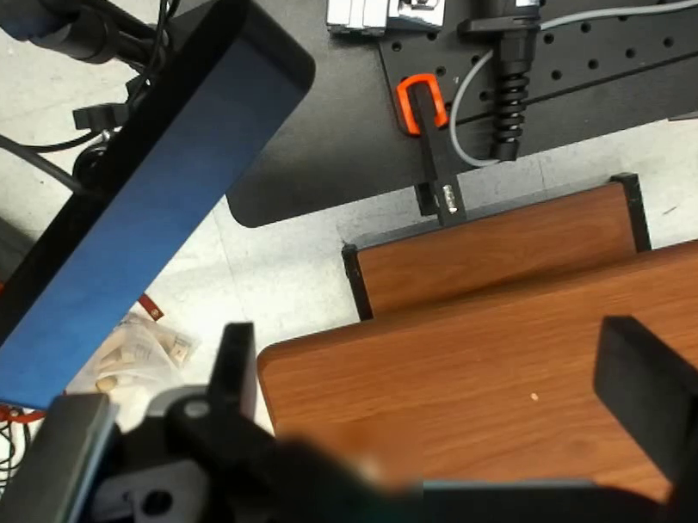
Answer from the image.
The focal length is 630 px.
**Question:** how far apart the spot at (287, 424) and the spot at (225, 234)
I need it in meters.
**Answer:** 0.80

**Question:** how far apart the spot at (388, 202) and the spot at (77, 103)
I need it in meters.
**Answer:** 0.63

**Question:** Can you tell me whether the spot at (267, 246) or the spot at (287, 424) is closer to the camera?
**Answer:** spot at (287, 424)

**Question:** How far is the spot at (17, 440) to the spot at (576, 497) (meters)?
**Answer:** 1.51

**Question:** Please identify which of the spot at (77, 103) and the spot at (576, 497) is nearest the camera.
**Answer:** spot at (576, 497)

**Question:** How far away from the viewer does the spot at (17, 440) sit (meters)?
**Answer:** 1.35

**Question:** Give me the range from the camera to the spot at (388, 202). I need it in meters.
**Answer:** 1.21

